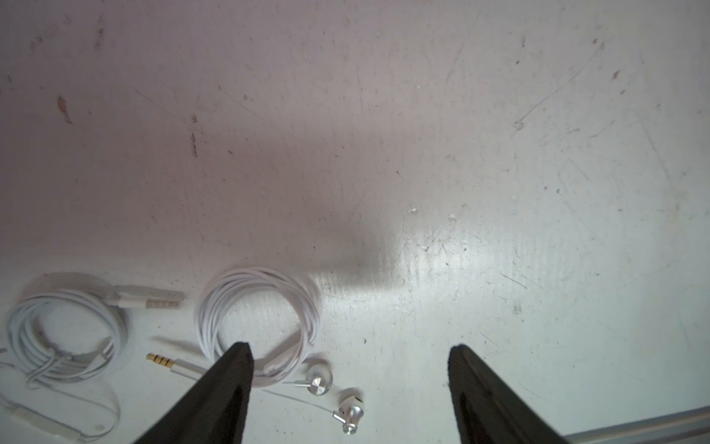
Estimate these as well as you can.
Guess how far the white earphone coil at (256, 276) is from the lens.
13.3 cm
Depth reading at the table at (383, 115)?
12.3 cm
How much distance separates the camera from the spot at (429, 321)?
14.8 cm
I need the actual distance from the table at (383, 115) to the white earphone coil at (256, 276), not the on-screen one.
10.2 cm
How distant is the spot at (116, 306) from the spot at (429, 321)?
17.2 cm
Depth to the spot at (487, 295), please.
14.8 cm
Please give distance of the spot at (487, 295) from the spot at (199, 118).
17.7 cm
